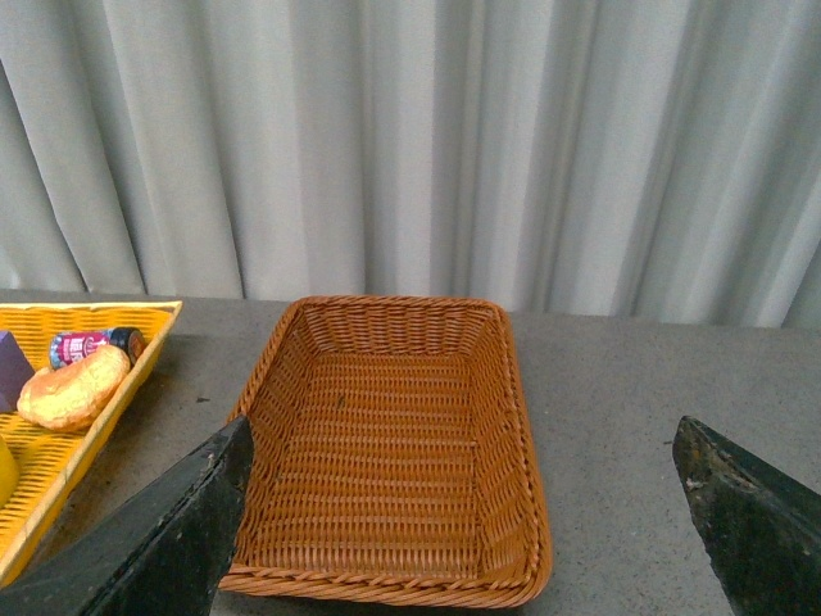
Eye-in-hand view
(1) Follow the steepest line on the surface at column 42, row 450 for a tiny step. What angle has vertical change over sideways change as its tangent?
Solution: 2°.
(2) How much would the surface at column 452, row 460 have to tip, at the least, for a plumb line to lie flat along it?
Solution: 89°.
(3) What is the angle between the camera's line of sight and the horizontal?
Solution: 29°.
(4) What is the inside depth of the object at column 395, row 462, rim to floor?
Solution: 5 cm.
